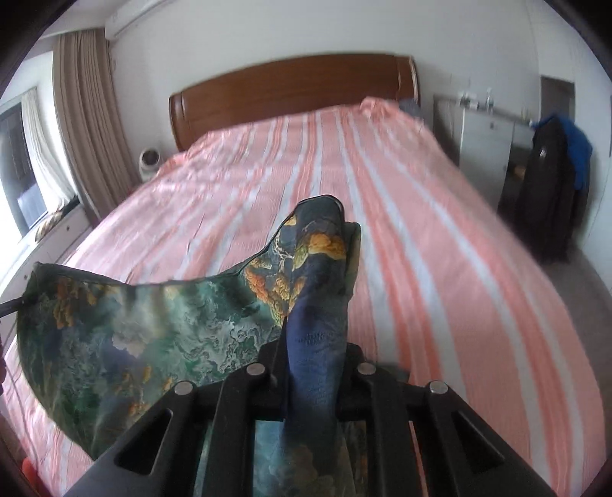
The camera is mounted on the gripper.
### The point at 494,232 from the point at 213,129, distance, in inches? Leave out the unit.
72.8

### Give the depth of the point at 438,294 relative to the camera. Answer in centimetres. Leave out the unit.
31.5

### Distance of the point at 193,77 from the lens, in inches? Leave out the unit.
52.1

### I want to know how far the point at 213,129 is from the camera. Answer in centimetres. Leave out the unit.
148.8

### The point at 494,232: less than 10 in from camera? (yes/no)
no

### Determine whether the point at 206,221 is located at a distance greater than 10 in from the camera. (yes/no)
yes

